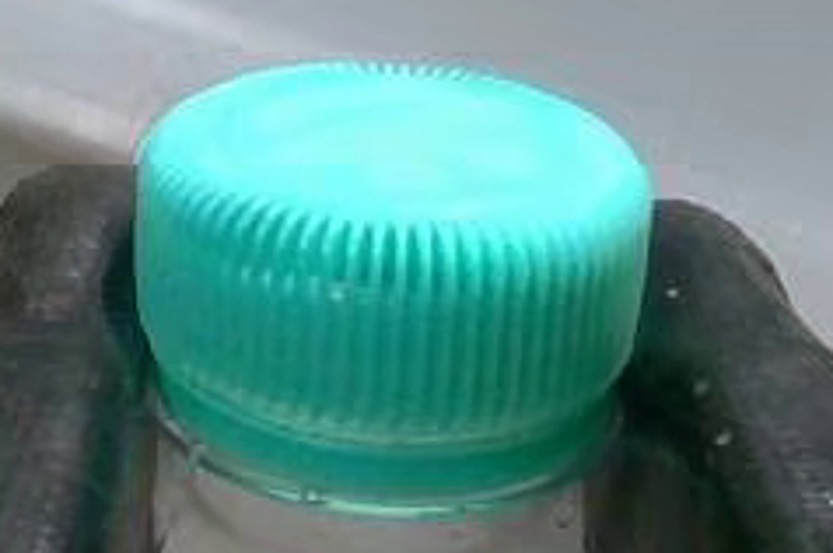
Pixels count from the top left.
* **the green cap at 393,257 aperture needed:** 2.8 cm.
